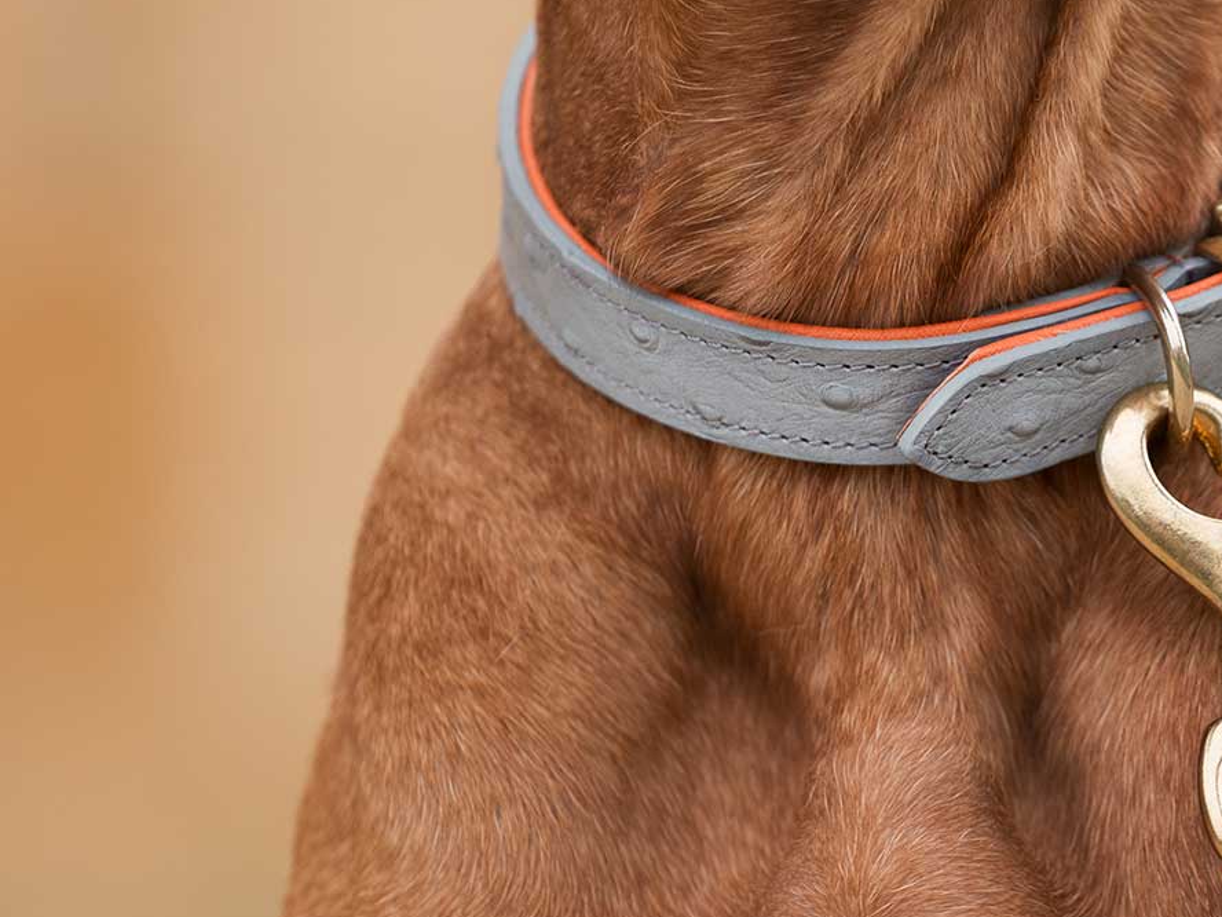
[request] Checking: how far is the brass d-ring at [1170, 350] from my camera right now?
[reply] around 610 millimeters
